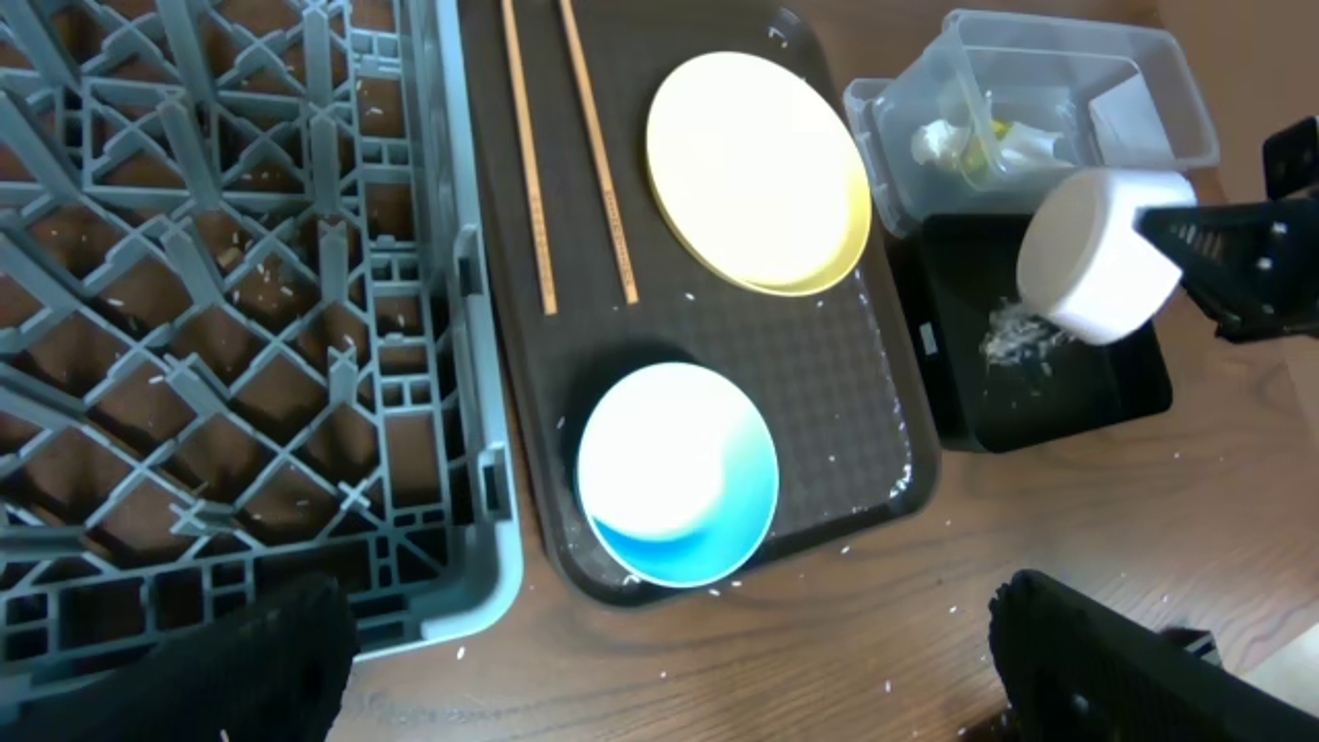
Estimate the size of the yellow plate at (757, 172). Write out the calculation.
Physical size ~ 18.6 cm
Opposite edges: (683, 64), (830, 286)
Size in pixels = sqrt((830 - 683)**2 + (286 - 64)**2) = 266 px
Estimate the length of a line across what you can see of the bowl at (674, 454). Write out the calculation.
Physical size ~ 12.0 cm
Opposite edges: (677, 363), (677, 586)
Size in pixels = 586 - 363 = 223 px
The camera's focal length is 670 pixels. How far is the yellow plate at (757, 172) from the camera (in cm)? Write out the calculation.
Distance = focal length * physical size / size in pixels = 670 * 18.6 / 266 = 46.8 cm
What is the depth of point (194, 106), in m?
0.33
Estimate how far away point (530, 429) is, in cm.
37.7
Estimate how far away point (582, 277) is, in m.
0.41
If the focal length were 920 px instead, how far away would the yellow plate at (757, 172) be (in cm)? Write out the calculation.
Distance = focal length * physical size / size in pixels = 920 * 18.6 / 266 = 64.3 cm
